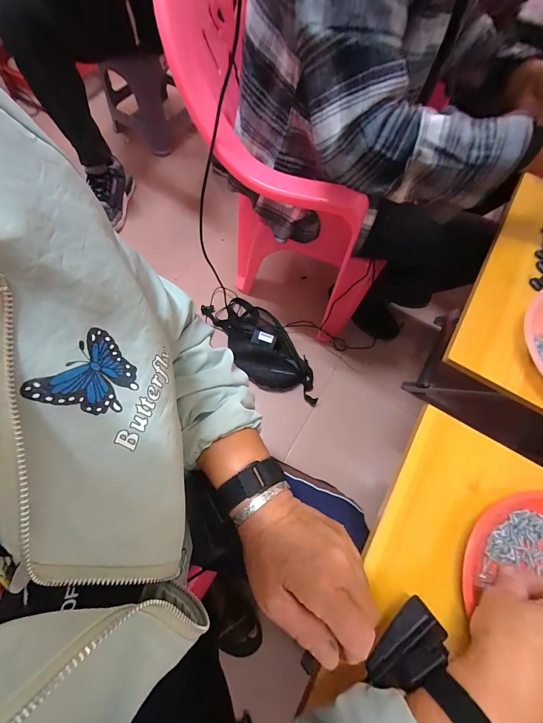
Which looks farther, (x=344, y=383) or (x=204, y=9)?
(x=344, y=383)

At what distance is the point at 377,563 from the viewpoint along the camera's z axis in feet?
1.14

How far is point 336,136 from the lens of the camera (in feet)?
1.15

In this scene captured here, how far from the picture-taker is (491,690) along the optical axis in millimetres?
223

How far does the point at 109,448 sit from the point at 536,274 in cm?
59.1

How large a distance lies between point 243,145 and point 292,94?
0.13 metres

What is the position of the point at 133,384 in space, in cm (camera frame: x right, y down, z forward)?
(-8.3, 1.3, 18.0)

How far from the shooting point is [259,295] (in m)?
1.07

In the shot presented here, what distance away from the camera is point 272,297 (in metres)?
1.08

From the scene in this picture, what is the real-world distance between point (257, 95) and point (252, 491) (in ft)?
1.93

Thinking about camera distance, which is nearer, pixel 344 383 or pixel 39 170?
pixel 39 170

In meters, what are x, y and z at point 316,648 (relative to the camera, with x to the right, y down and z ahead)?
(0.030, 0.195, 0.215)

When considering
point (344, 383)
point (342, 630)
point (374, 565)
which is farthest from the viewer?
point (344, 383)

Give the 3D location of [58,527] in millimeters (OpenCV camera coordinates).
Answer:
(-114, 88, 161)

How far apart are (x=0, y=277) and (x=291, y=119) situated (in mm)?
511

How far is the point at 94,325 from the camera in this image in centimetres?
15.9

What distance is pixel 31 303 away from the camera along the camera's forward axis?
138mm

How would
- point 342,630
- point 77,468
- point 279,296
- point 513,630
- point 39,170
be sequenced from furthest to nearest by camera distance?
point 279,296 → point 513,630 → point 342,630 → point 77,468 → point 39,170

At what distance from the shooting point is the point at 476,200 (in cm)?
40.6

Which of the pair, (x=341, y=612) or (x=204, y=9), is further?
(x=204, y=9)

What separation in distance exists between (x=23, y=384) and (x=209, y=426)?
15.5 centimetres

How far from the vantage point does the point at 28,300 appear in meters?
0.14

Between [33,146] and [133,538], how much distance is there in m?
0.21
